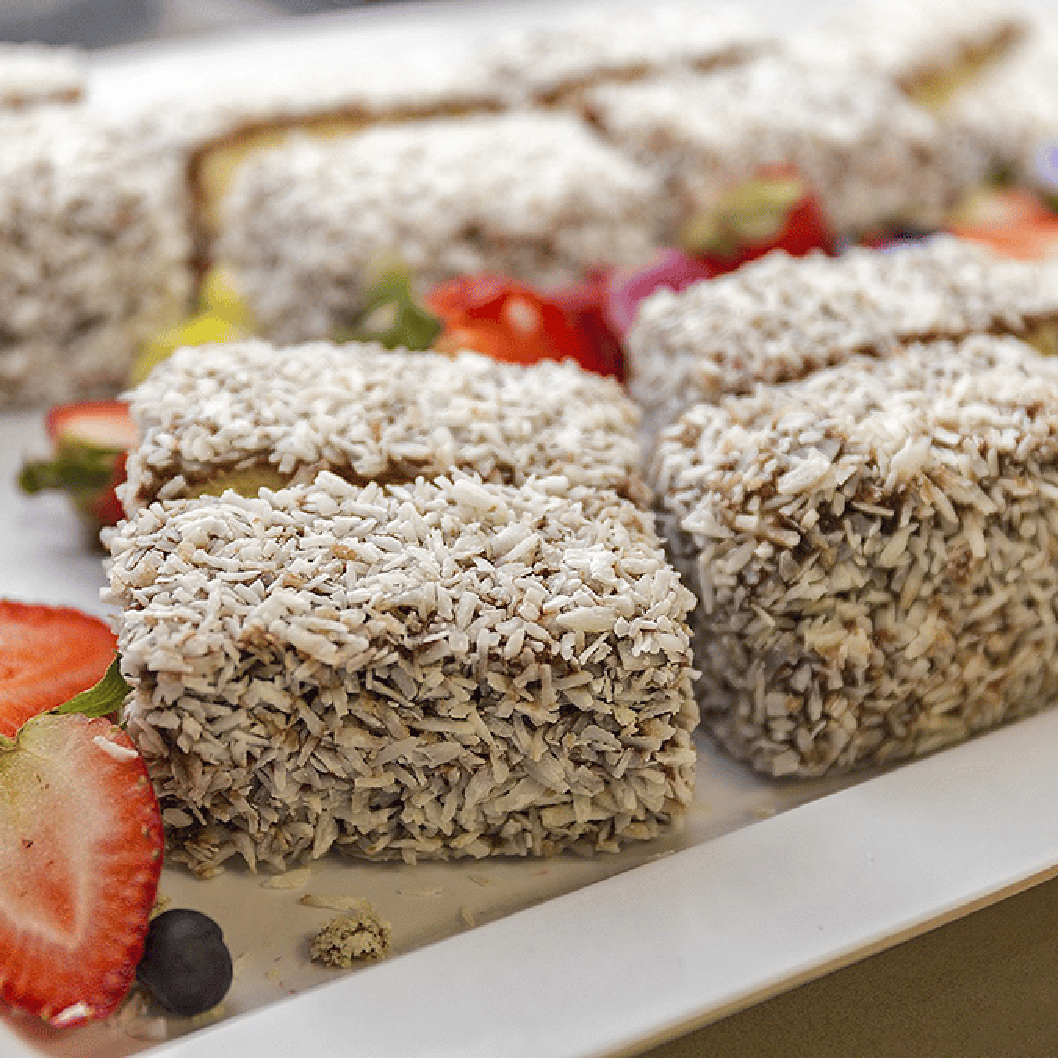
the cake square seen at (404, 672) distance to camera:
22.2 cm
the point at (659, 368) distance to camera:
28.0 cm
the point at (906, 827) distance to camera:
23.0 cm
